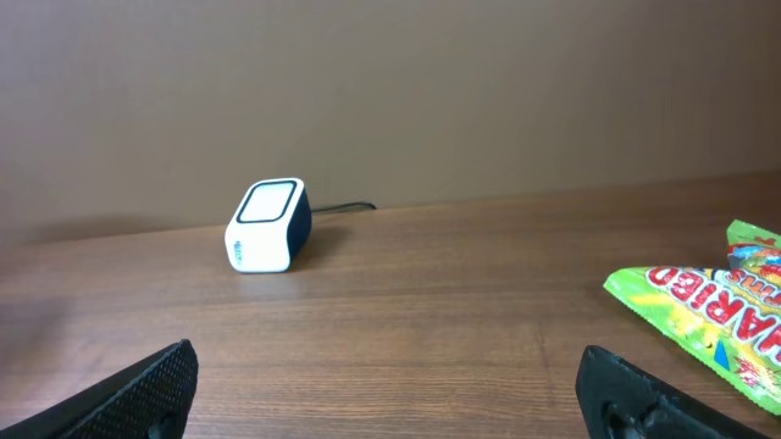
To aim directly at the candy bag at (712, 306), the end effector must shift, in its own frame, down.
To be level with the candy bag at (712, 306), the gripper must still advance 17.2 centimetres.
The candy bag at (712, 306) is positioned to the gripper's right.
